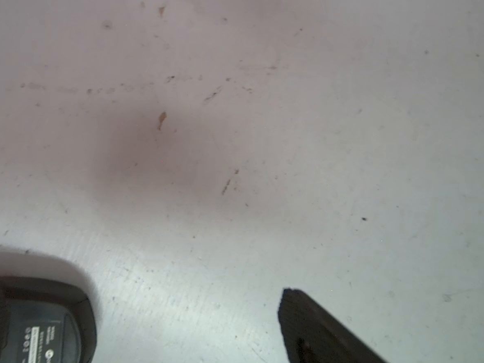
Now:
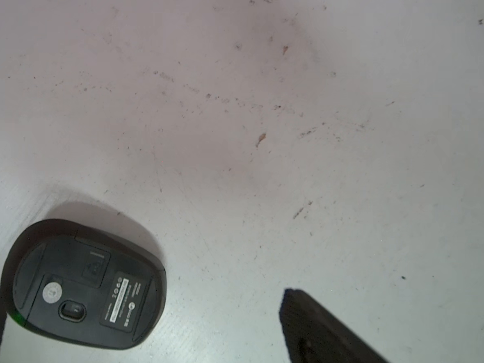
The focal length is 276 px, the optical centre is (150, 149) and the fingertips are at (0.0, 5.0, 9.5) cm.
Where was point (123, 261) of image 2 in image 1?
[27, 309]
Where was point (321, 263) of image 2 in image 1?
[266, 232]
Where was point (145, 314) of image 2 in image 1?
[69, 357]
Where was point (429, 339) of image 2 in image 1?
[410, 276]
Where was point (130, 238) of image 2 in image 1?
[45, 274]
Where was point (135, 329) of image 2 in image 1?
out of view
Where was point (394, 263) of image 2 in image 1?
[349, 206]
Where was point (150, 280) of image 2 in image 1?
[64, 318]
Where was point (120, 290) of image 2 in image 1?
[31, 341]
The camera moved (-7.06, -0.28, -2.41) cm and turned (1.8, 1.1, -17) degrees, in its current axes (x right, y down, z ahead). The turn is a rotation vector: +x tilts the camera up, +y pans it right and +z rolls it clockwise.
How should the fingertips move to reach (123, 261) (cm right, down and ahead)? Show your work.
Match in image 1: (27, 309)
Lens distortion: small
Corrected for the turn = (27, 309) rotated by (-1.8, -1.1, 17) degrees = (-25, 277)
Shift in x = -25 - 123 = -148 px
Pixels from centre = -25 - 150 = -175 px
Depth = (focal length * move right - pixels from centre * move ahead) / shift = (276 * (-7.06) - (-175) * (-2.41)) / (-148) = (-1948.56 - 421.75) / (-148) = -2370.31 / (-148) = 16.0 cm
Right of the camera ≈ -1.6 cm
Down from the camera ≈ 6.1 cm
From the fingertips = (right, down, depth) - fingertips = (-1.6, 6.1, 16.0) - (0.0, 5.0, 9.5) = (-1.6, 1.1, 6.5) cm
Is that point where the fingertips would close? no
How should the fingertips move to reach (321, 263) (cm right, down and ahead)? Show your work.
Match in image 1: (266, 232)
Lens distortion: small
Corrected for the turn = (266, 232) rotated by (-1.8, -1.1, 17) degrees = (231, 271)
Shift in x = 231 - 321 = -90 px
Pixels from centre = 231 - 150 = 81 px
Depth = (focal length * move right - pixels from centre * move ahead) / shift = (276 * (-7.06) - 81 * (-2.41)) / (-90) = (-1948.56 - (-195.21)) / (-90) = -1753.35 / (-90) = 19.5 cm
Right of the camera ≈ 12.0 cm
Down from the camera ≈ 7.6 cm
From the fingertips = (right, down, depth) - fingertips = (12.0, 7.6, 19.5) - (0.0, 5.0, 9.5) = (12.0, 2.6, 10.0) cm
Is that point where the fingertips would close? no
